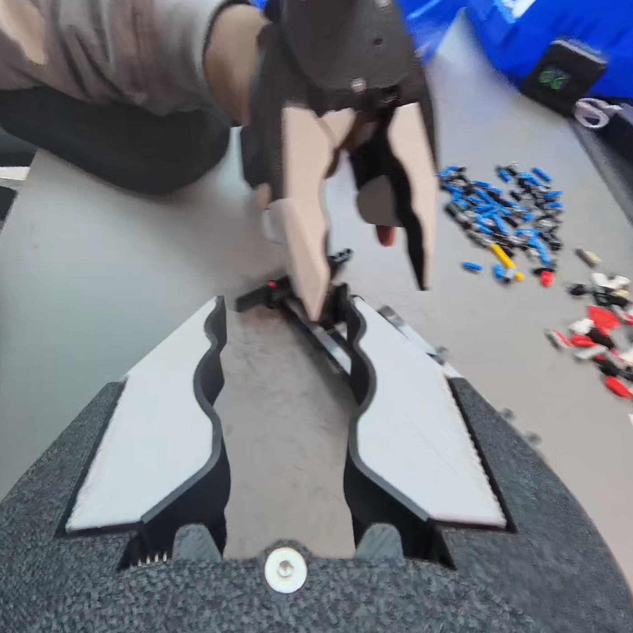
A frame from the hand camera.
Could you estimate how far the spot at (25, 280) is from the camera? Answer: Somewhere near 21.6 cm.
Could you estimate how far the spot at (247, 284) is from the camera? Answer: Somewhere near 25.9 cm.
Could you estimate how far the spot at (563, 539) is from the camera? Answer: Somewhere near 6.1 cm.
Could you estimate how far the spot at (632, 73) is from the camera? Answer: Somewhere near 57.1 cm.
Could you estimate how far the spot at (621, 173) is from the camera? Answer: Somewhere near 48.3 cm.
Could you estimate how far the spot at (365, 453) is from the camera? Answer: Somewhere near 7.3 cm.
